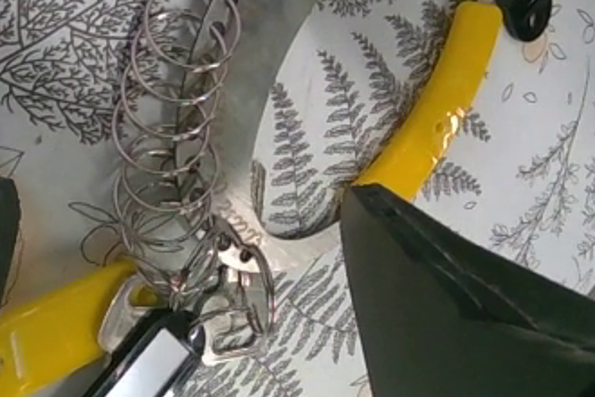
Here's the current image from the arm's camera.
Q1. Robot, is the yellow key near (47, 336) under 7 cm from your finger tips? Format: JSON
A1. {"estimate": true}

